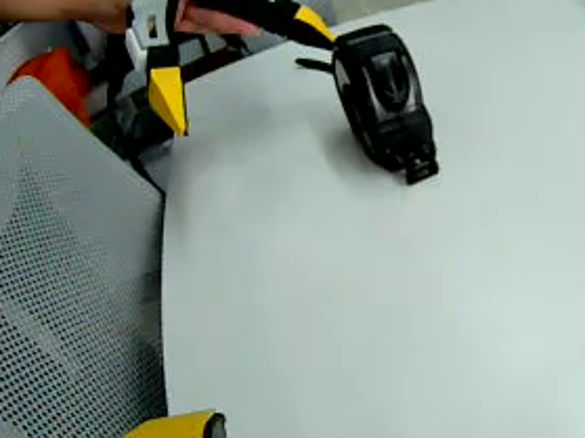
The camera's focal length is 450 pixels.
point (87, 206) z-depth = 29.5 cm
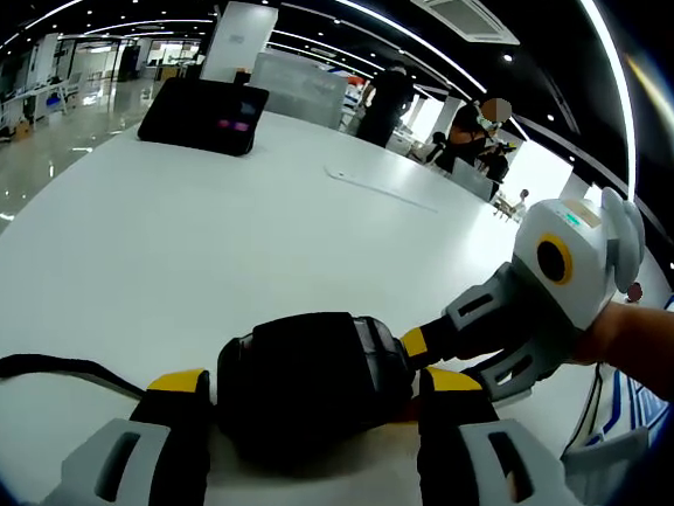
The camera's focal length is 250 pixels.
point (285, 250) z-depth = 24.9 cm
